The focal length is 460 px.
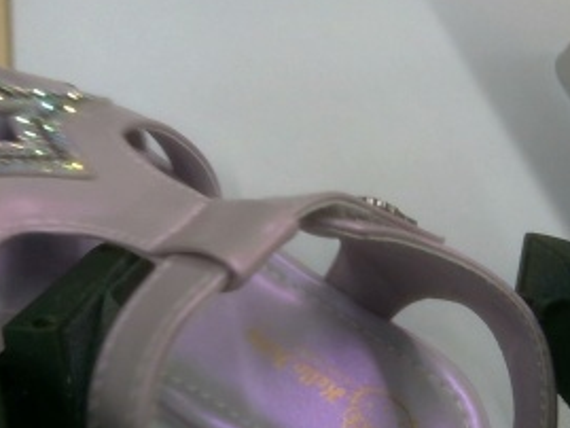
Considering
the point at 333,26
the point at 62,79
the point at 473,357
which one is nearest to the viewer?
the point at 473,357

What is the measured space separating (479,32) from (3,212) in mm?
221

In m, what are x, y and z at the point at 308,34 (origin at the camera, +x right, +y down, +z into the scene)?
(0.010, -0.078, 0.201)

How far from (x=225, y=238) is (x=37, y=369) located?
3.1 cm

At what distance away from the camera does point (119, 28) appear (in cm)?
18.2

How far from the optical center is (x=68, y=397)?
2.44 inches

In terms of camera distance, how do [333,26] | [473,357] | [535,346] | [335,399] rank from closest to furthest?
[535,346]
[335,399]
[473,357]
[333,26]

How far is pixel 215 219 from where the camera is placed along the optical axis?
7.5 cm

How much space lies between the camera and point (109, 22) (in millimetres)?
183

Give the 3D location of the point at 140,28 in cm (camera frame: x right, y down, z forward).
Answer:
(-5.7, -7.3, 18.5)

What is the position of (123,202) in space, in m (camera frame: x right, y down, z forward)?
(-0.029, -0.002, 0.084)

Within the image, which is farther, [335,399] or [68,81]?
[68,81]

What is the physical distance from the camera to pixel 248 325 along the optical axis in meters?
0.128

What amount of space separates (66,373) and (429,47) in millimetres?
204

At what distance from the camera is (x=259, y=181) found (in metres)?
0.158

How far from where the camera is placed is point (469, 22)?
229 mm

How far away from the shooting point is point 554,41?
23.5cm

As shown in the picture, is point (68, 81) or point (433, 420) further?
point (68, 81)

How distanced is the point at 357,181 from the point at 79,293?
0.379 ft

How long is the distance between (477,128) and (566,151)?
41 millimetres

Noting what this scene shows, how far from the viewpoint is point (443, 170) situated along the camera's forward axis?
0.177 meters

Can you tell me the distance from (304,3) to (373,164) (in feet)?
0.299

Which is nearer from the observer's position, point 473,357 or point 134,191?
point 134,191
